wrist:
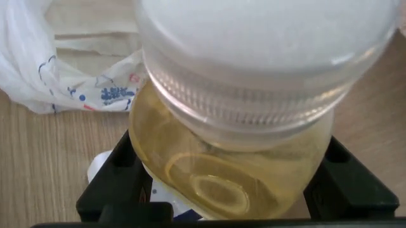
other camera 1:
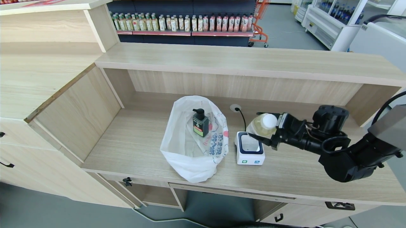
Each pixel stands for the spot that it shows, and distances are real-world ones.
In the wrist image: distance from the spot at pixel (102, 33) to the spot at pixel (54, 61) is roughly 14 centimetres
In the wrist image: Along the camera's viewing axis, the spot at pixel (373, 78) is 33 centimetres out.
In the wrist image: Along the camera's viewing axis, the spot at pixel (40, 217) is 19 centimetres out.
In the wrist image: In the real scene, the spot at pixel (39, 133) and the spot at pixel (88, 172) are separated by 7 centimetres, point to point.
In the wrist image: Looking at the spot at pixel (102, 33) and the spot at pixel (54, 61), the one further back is the spot at pixel (102, 33).
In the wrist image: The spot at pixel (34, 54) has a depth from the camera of 19 centimetres.
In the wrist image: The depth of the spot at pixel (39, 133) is 22 centimetres.
